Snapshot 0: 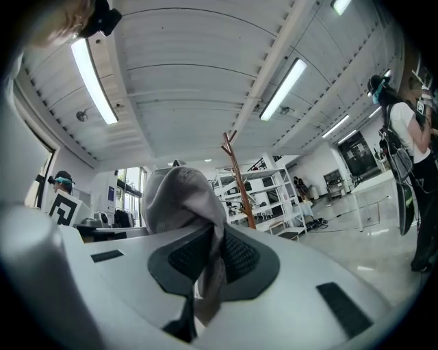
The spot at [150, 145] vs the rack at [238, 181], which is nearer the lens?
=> rack at [238, 181]
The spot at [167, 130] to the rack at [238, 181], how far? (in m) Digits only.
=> 2.04
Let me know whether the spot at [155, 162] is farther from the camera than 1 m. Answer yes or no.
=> Yes
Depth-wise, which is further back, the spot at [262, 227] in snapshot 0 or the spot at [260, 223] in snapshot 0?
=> spot at [260, 223] in snapshot 0
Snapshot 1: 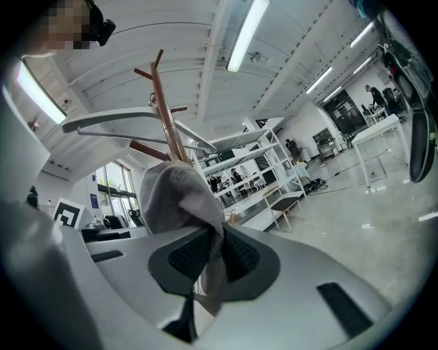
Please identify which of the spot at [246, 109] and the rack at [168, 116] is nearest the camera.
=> rack at [168, 116]
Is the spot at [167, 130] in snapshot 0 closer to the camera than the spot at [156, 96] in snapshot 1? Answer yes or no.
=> No
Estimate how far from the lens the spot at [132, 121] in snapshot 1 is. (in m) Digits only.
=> 1.58
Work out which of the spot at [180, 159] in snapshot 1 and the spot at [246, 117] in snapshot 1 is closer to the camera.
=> spot at [180, 159] in snapshot 1
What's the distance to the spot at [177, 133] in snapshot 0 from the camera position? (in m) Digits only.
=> 2.14
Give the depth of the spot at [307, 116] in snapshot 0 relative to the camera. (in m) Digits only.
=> 2.14
